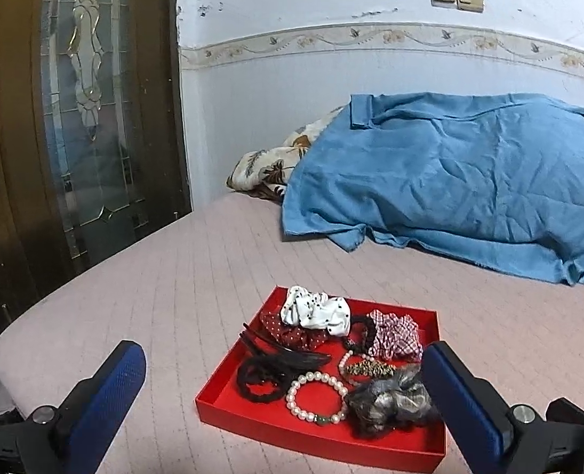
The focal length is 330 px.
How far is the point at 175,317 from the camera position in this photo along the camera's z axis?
17.86 inches

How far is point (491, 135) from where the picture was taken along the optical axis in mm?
683

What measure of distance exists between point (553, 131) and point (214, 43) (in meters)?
1.199

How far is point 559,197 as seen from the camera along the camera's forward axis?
529mm

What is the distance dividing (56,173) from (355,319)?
0.911 metres

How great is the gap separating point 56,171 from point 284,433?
0.943 metres

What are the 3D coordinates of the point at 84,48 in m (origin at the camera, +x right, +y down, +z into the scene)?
(-0.647, -0.605, 0.751)

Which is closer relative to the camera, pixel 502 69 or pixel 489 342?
pixel 489 342

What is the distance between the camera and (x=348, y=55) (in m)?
0.944

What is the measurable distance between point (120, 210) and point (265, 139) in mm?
587

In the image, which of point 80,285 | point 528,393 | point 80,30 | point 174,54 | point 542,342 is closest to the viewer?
point 528,393

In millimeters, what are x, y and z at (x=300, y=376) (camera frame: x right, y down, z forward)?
(9, 150, 329)

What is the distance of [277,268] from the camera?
600 mm

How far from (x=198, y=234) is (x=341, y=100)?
64.3 centimetres

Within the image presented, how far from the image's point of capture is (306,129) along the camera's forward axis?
985mm

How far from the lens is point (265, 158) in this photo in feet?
3.160

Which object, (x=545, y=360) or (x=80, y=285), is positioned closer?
(x=545, y=360)

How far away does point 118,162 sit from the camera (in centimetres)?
99.1

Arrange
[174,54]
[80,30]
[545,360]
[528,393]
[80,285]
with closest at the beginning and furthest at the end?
[528,393] → [545,360] → [80,285] → [80,30] → [174,54]

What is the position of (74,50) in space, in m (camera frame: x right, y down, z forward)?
(-0.663, -0.585, 0.724)

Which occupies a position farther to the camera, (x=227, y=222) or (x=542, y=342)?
(x=227, y=222)

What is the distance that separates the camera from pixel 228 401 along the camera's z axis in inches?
12.14

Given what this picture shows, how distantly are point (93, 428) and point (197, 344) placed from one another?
355 mm
